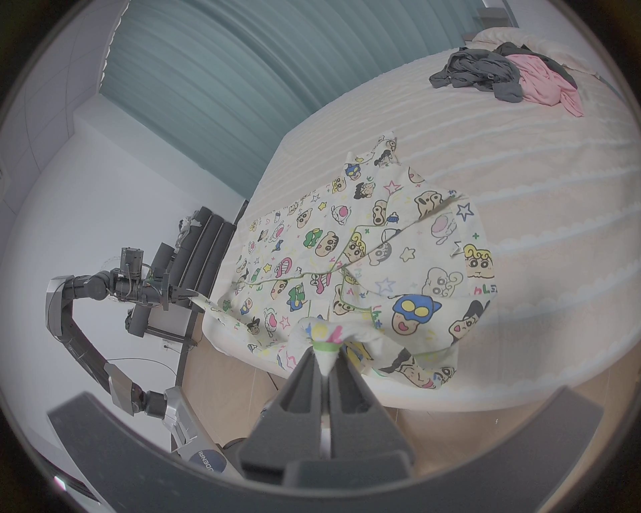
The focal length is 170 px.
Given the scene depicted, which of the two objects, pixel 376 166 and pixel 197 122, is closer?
pixel 376 166

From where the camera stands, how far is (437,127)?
28.1 centimetres

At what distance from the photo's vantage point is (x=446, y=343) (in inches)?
5.58

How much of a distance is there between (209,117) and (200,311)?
2127 mm

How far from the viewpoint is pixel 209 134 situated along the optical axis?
1.47 metres

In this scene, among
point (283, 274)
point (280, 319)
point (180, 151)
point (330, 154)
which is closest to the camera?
point (280, 319)

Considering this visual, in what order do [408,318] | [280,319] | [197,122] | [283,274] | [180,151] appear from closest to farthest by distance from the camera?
[408,318]
[280,319]
[283,274]
[197,122]
[180,151]

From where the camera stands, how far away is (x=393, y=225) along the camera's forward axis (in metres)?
0.25

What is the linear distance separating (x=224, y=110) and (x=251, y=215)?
1509 millimetres

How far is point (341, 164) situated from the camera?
0.44 m

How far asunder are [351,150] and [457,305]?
465 mm

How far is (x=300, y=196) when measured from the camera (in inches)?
19.56

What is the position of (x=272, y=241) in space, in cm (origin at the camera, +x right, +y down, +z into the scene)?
(-13.3, -4.3, 47.1)

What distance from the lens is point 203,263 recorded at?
5.854 feet

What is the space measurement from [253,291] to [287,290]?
0.12m

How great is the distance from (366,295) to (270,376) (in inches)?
35.53

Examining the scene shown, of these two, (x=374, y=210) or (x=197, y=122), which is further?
(x=197, y=122)

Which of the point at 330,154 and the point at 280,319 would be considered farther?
the point at 330,154

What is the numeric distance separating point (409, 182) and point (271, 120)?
1743mm

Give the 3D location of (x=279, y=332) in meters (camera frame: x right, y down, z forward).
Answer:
(-0.074, 0.137, 0.296)

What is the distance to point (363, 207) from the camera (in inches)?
12.09

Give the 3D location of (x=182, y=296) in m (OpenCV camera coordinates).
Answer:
(-0.362, 0.104, 0.375)

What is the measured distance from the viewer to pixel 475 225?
0.547 feet
